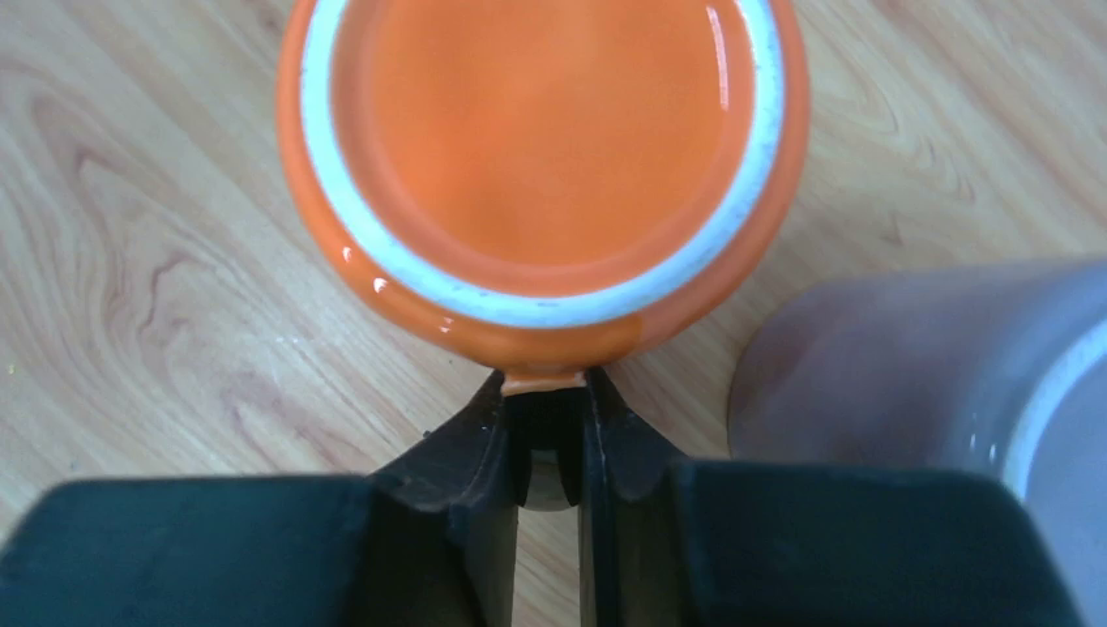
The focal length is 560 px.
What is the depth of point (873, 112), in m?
0.172
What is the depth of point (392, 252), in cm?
8.5
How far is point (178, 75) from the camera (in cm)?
16.4
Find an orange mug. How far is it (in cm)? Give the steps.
Position in the image: (543, 149)
Endpoints: (294, 196), (793, 196)
Size in pixels = 793 - 294 = 499 px
True size ≈ 7.8 cm
Depth = focal length * true size / size in pixels = 560 * 7.8 / 499 = 8.8 cm
